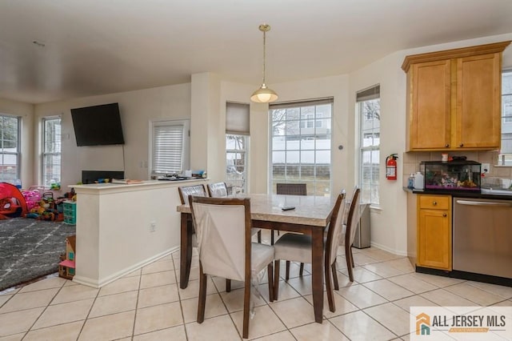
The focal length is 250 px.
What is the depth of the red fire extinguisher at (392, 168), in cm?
330.0
